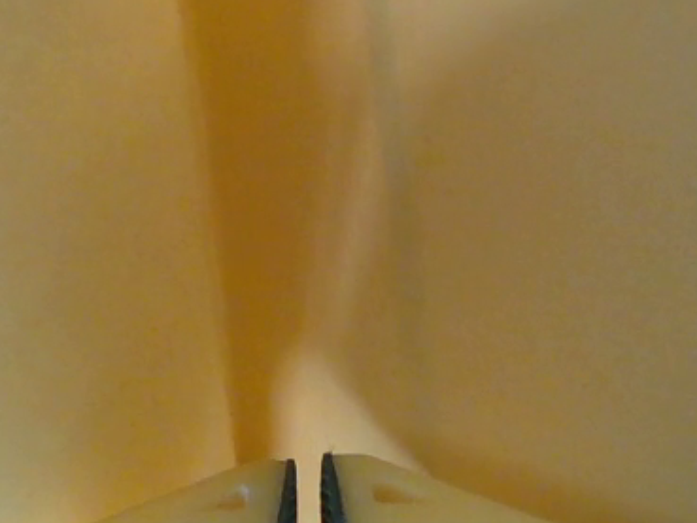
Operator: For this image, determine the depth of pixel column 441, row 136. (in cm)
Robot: 8.8 centimetres
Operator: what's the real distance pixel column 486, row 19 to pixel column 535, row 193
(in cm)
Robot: 1.9 centimetres
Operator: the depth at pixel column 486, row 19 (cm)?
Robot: 8.0 centimetres
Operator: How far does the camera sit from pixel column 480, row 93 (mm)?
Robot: 83 millimetres
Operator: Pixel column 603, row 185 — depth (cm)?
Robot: 7.6 centimetres
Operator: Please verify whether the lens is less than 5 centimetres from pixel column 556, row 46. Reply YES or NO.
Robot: NO
